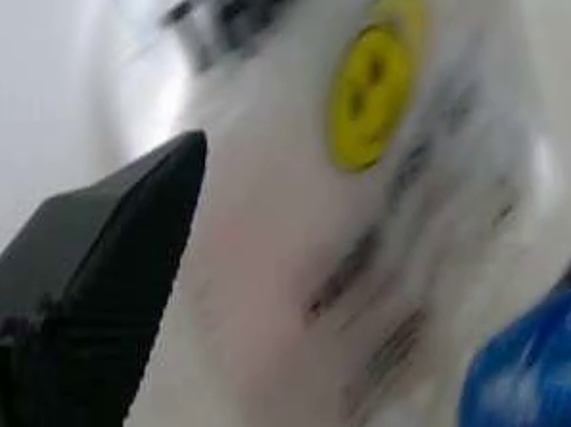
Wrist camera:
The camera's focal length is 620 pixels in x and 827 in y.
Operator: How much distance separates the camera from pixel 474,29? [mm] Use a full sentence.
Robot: In this image, the depth of pixel 474,29 is roughly 479 millimetres.
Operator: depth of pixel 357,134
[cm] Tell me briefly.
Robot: The range from the camera to pixel 357,134 is 38.8 centimetres.
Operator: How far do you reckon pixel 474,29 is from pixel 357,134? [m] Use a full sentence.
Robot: The actual distance between pixel 474,29 and pixel 357,134 is close to 0.159 metres.
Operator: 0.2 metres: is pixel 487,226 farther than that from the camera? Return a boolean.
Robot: True
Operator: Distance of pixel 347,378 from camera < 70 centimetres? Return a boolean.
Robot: True
